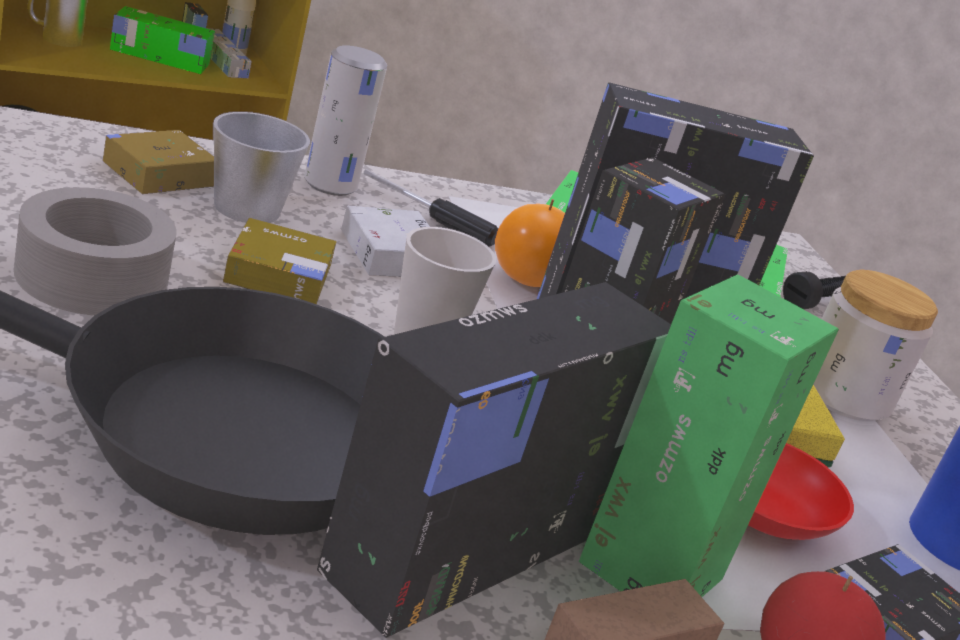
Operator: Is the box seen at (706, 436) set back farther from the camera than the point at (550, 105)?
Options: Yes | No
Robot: No
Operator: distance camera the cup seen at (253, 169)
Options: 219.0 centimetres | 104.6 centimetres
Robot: 104.6 centimetres
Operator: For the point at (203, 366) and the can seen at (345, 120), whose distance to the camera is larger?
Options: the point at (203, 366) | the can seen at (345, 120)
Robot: the can seen at (345, 120)
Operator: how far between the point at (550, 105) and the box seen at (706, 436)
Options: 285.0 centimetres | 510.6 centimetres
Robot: 285.0 centimetres
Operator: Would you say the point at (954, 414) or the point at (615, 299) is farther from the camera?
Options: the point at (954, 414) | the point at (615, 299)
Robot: the point at (954, 414)
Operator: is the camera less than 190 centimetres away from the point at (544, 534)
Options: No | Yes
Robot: Yes
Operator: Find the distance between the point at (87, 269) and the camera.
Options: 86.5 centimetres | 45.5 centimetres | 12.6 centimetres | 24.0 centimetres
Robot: 86.5 centimetres
